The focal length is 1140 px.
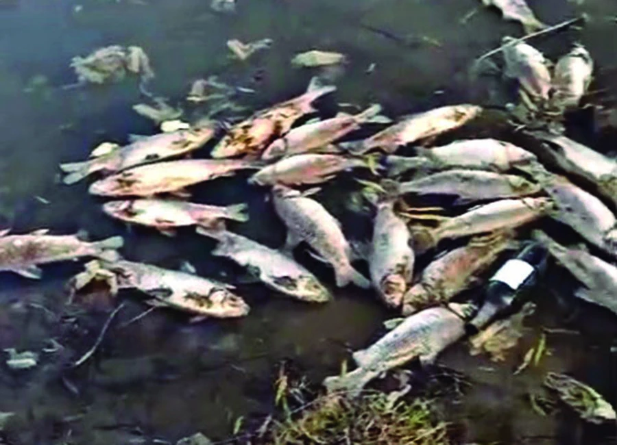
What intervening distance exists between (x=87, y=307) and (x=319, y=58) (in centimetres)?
162

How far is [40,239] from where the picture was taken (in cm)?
410

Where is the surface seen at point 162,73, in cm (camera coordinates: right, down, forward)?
(-64, -65, 496)

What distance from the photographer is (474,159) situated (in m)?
4.20

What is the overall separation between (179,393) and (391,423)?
0.71 meters

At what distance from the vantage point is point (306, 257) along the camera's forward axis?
3986 mm

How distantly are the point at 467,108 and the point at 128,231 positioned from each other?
4.62 feet

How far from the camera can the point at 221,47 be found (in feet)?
16.6

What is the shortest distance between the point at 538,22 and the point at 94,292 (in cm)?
231

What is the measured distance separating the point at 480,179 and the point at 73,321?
4.94 feet

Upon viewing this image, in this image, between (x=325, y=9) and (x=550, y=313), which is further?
(x=325, y=9)

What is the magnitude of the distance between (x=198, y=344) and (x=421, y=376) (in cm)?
75

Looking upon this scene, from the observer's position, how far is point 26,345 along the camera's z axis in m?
3.83

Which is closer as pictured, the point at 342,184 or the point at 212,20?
the point at 342,184

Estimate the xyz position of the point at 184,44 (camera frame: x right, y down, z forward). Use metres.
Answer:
(-0.55, -0.79, 5.10)

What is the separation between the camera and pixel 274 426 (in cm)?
344

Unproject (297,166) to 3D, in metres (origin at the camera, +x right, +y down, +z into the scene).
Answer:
(-0.04, -0.21, 4.23)

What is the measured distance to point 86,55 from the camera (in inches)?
199

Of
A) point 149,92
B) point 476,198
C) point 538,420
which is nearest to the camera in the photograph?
point 538,420

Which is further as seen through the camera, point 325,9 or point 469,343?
point 325,9

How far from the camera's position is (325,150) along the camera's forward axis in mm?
4355

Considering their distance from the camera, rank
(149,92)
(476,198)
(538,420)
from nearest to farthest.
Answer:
(538,420) → (476,198) → (149,92)

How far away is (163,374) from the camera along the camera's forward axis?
12.1 feet
